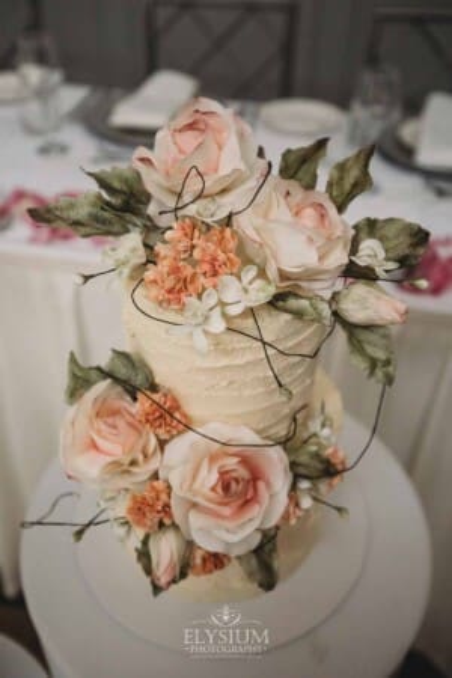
Q: Length of the wine glass @ (41, 89)? Reply in plain English.
A: The estimate for the length of the wine glass @ (41, 89) is 0.2 metres.
Q: Tell me the distance from the viewpoint to the folded napkin @ (154, 101). Reply in plain English.
A: The range from the camera to the folded napkin @ (154, 101) is 1.5 metres.
